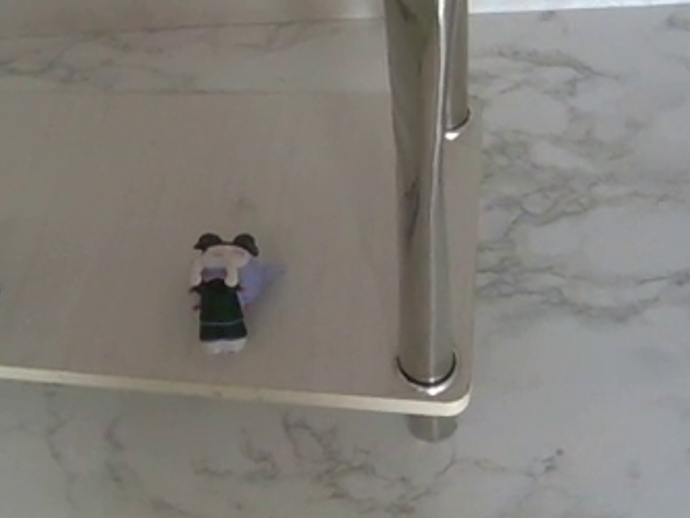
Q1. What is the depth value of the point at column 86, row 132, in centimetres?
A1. Approx. 50.3 centimetres

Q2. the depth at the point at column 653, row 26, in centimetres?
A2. Approx. 60.1 centimetres

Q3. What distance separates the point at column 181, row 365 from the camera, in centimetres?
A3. Approx. 40.2 centimetres

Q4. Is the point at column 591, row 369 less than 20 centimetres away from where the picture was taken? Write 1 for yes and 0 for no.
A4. 0

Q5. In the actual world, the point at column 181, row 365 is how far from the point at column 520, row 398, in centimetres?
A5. Approx. 18.3 centimetres

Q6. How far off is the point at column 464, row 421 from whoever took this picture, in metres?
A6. Approx. 0.443 metres

